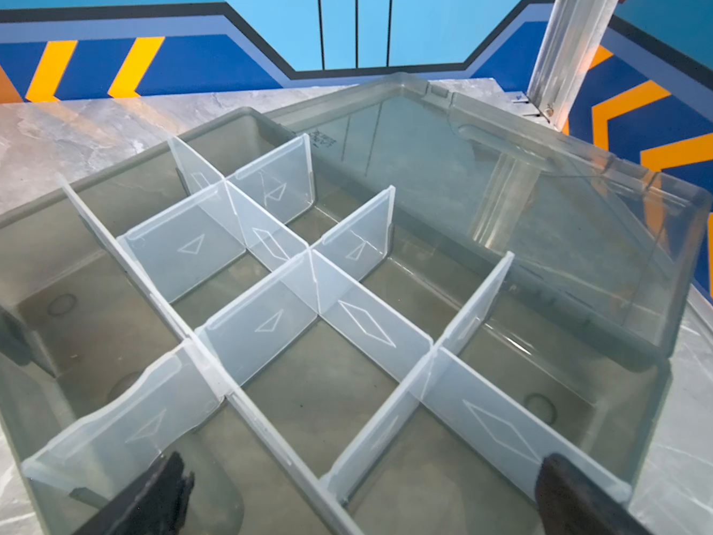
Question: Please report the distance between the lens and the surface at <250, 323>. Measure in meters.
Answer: 0.161 meters

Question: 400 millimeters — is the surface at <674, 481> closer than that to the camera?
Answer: yep

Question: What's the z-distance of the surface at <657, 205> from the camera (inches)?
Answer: 10.7 inches

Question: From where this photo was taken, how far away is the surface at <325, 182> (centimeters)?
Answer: 25.1 centimeters

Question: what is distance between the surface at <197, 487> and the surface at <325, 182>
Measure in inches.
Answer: 7.0 inches

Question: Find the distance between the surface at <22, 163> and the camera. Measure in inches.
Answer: 12.5 inches

